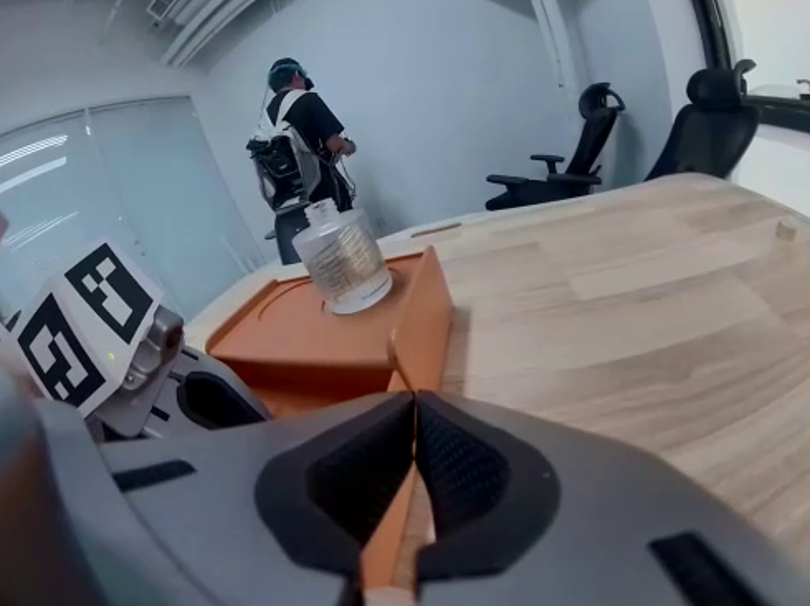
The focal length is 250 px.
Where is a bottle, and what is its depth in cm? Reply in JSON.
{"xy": [338, 250], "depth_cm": 19.1}
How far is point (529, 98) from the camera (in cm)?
150.6
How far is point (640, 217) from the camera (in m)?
0.316
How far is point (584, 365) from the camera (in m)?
0.164
